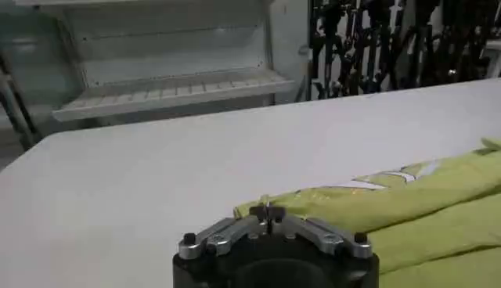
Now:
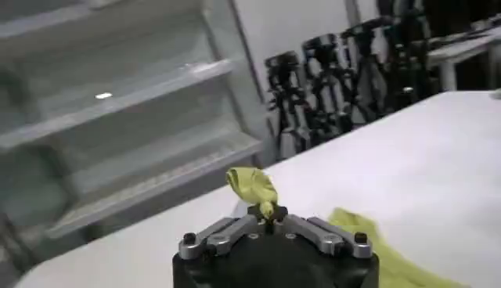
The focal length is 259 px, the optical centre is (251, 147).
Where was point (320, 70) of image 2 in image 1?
[368, 25]
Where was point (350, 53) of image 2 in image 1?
[403, 17]
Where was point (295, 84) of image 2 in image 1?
[340, 32]
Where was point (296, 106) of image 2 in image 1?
[335, 56]
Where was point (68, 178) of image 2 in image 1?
[78, 65]
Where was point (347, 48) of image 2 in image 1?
[402, 10]
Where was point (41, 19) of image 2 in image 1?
out of view
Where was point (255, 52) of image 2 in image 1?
out of view
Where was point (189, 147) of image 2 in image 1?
[209, 69]
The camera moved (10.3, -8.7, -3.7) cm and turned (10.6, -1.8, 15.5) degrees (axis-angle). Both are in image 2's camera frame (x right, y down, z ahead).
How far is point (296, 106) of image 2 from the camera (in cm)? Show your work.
In image 1: (335, 56)
Lens distortion: small
Corrected for the turn = (335, 56) rotated by (-10.6, 1.8, -15.5) degrees = (319, 87)
Shift in x = 319 − 296 = 23 px
Pixels from centre = 319 − 251 = 68 px
Depth = (focal length × move right − pixels from centre × move ahead) / shift = (259 × 10.3 − 68 × (-3.7)) / 23 = (2667.7 − (-251.6)) / 23 = 2919.3 / 23 = 126.9 cm
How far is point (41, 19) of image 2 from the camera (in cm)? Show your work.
In image 1: out of view, so can't triangulate
Estimated depth ≈ 88.6 cm
